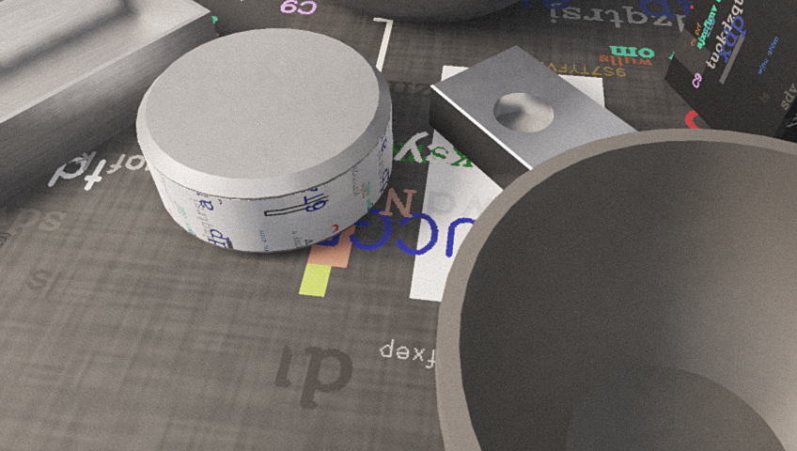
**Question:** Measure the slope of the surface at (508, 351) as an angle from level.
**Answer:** 55°

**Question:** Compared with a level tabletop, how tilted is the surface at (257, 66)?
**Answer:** 0°

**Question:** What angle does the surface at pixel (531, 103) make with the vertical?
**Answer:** 0°

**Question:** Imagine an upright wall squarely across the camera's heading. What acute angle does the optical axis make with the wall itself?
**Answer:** 40°

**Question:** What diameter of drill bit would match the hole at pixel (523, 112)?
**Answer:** 0.022 m

